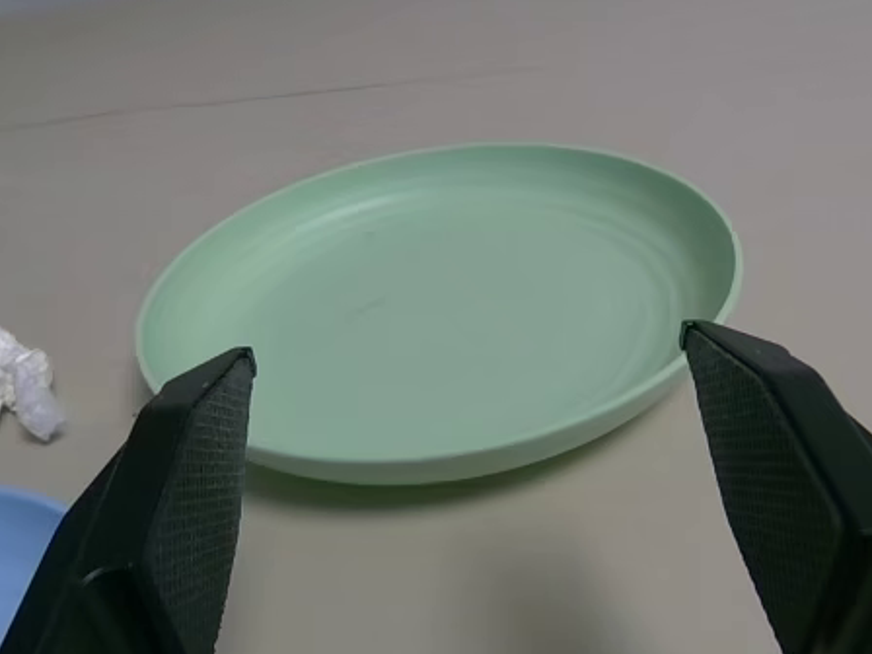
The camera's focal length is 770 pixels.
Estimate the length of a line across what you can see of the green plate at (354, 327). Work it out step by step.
Physical size ≈ 18.1 cm
Edges: (138, 358), (741, 272)
Size in the image = √((741 - 138)² + (358 - 272)²) = 609 px
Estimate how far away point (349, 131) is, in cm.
46.0
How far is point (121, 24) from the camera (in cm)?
85.2
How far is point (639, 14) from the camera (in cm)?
56.8
